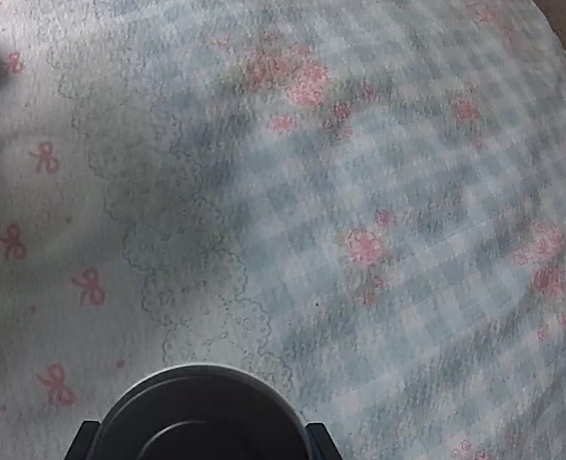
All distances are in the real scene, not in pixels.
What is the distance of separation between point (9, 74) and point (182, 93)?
0.085m

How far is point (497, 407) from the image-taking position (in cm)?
14.7

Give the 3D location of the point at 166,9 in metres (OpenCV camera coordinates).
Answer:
(-0.050, -0.113, 0.183)

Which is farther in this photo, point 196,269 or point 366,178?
point 366,178

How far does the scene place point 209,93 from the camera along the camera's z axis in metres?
0.170

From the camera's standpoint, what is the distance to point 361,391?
142 mm

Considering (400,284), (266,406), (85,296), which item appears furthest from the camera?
(400,284)

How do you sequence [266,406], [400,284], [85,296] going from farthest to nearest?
1. [400,284]
2. [85,296]
3. [266,406]

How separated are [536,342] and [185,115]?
0.179 m

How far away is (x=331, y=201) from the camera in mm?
165

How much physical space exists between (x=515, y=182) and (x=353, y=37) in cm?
10.4

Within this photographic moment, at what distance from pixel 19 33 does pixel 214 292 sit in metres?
0.166

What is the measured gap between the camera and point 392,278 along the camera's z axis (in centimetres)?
15.8

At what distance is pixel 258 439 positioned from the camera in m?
0.080

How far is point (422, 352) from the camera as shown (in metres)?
0.150

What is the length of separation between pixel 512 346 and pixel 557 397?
0.040 meters

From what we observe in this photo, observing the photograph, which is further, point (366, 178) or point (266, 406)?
point (366, 178)

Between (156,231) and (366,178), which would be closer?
(156,231)

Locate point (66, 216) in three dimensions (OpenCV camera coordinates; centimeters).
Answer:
(-8.1, -0.8, 14.5)

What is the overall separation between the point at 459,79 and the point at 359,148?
3.28 inches

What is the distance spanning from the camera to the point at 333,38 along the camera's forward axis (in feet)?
0.632

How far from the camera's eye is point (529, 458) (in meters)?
0.143

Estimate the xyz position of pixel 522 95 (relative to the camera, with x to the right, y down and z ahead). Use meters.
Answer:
(0.142, -0.086, 0.210)
